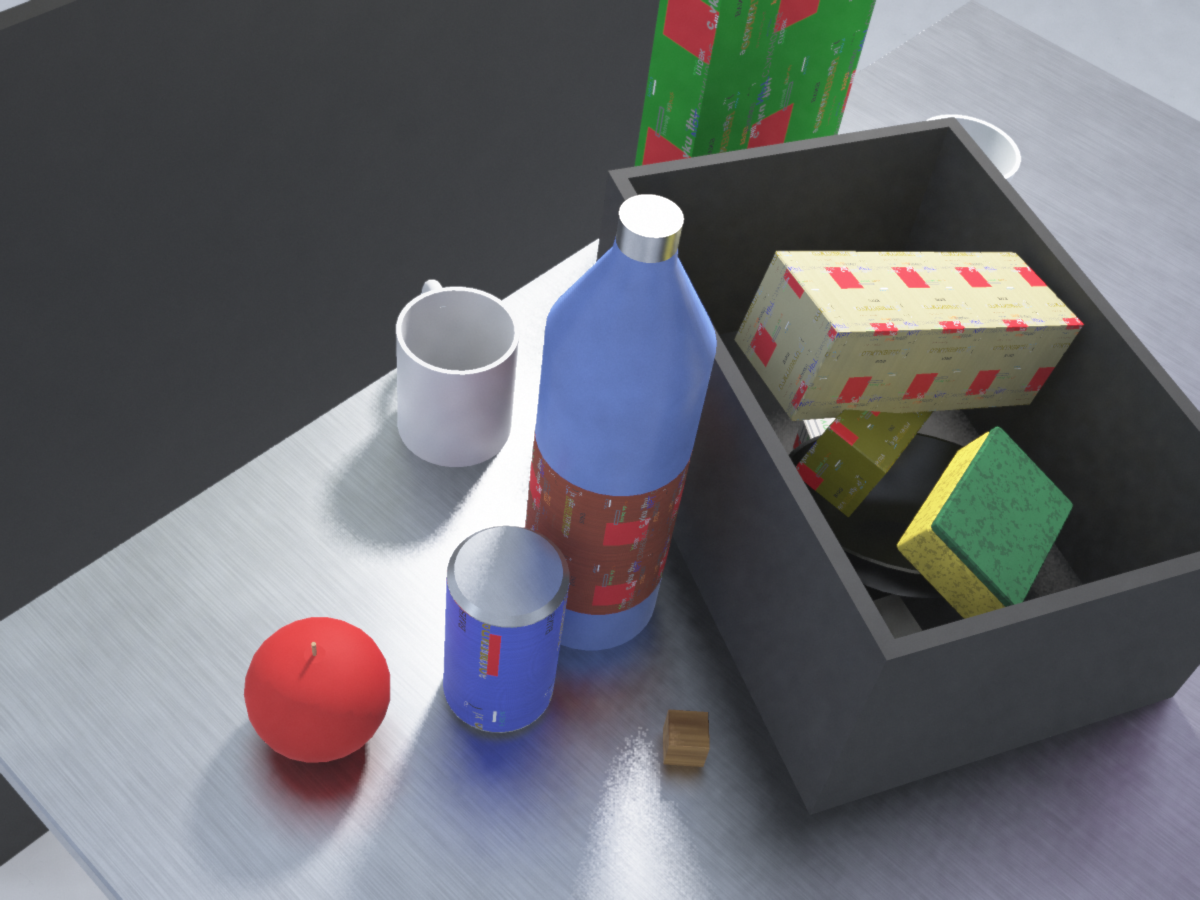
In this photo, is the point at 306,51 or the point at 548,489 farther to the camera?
the point at 306,51

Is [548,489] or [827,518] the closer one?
[548,489]

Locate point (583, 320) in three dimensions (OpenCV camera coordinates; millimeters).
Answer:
(-8, -63, 671)

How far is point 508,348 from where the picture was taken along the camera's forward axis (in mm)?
922

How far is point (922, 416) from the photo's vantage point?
848 millimetres

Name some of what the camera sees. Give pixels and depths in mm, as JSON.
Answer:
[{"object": "box", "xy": [903, 331], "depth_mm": 779}, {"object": "bottle", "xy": [619, 423], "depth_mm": 688}]

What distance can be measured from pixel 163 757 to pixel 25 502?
62.7 cm

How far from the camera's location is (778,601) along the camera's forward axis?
0.77 metres

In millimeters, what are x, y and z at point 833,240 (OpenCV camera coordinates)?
(170, -152, 1001)

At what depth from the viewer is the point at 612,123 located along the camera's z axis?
170.6 cm

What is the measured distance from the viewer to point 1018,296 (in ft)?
2.79

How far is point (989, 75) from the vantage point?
130.4cm

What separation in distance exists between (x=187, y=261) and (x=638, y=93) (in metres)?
0.66

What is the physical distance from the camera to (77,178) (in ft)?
3.71

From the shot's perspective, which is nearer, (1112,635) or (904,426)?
(1112,635)

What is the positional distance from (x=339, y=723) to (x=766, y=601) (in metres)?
0.25

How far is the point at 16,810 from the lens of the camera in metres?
1.61

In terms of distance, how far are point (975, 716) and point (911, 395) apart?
7.58 inches
